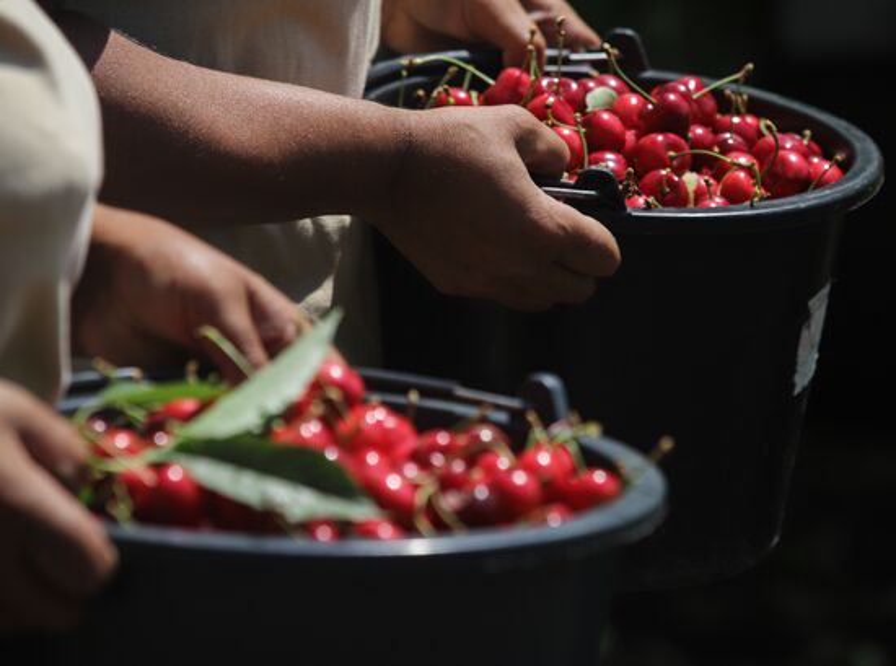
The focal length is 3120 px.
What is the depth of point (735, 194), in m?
1.835
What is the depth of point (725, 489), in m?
1.816
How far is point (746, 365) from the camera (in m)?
1.783
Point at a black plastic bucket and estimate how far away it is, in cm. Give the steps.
Pixel: (670, 334)
Edges: (367, 95), (797, 427)
Size in pixels = √((797 - 367)² + (427 - 95)²) = 543 px
Real size ≈ 31.0 cm
Distance from the camera = focal length × real size / size in pixels = 3120 × 31.0 / 543 = 178.1 cm
